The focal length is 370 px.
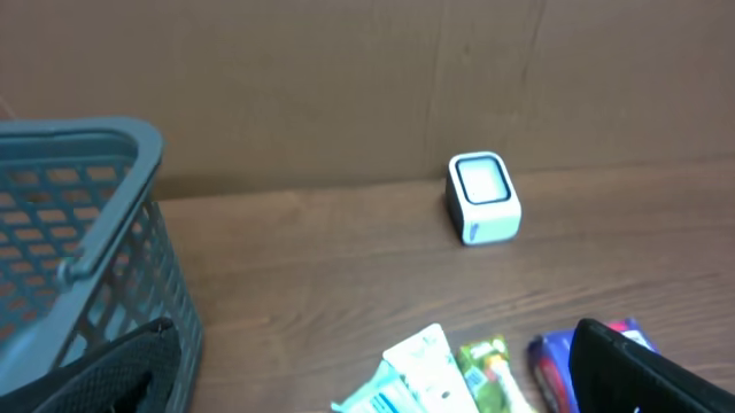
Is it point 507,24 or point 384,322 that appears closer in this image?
point 384,322

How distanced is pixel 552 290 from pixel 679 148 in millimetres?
442

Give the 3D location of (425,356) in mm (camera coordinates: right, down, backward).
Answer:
(65, 170, -426)

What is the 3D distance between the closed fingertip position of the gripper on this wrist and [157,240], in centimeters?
29.0

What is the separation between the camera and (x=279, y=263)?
1.831ft

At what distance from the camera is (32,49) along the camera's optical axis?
0.507 metres

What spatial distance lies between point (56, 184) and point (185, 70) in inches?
10.41

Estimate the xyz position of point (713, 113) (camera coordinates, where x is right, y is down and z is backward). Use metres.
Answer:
(0.606, -0.167, -0.649)

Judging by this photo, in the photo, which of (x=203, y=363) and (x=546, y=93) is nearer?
(x=203, y=363)

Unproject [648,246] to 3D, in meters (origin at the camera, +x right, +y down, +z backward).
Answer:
(0.429, 0.059, -0.567)

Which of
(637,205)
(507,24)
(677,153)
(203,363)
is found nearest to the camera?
(203,363)

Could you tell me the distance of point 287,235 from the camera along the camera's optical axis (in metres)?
0.597

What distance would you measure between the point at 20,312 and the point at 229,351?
0.242m

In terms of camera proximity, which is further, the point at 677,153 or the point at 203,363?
the point at 677,153

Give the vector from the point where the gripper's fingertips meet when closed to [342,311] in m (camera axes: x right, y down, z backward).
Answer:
(-0.034, 0.105, -0.403)

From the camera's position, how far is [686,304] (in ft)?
1.620

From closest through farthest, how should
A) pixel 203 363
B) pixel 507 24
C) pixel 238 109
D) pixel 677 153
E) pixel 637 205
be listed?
pixel 203 363, pixel 507 24, pixel 238 109, pixel 637 205, pixel 677 153

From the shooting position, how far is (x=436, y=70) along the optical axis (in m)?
0.562

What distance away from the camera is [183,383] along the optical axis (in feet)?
1.223

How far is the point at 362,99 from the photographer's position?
0.587m

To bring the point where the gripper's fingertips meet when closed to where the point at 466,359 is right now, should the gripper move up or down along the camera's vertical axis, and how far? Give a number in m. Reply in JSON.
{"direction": "down", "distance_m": 0.133}

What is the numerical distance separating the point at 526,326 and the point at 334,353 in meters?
0.246

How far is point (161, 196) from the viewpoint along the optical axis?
69.2 centimetres

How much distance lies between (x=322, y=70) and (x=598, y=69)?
429 mm

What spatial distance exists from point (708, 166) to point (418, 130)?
571 millimetres

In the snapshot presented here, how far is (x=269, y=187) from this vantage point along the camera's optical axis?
69.4 cm

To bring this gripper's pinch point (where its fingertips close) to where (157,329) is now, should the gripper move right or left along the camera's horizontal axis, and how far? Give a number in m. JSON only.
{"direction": "left", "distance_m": 0.049}
